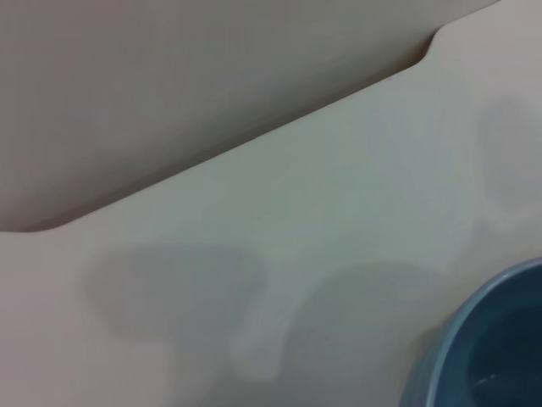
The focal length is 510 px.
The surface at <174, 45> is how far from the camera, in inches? Approximately 11.5 in.
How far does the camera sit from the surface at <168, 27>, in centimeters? Somewhere near 27.7 cm.
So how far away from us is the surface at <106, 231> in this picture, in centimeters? Roughly 33.3 cm from the viewpoint.
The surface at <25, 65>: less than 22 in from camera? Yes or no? yes
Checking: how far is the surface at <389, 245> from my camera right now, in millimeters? Roughly 347 mm from the viewpoint.
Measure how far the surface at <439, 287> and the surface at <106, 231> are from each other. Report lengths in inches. They're about 8.6 in apart.
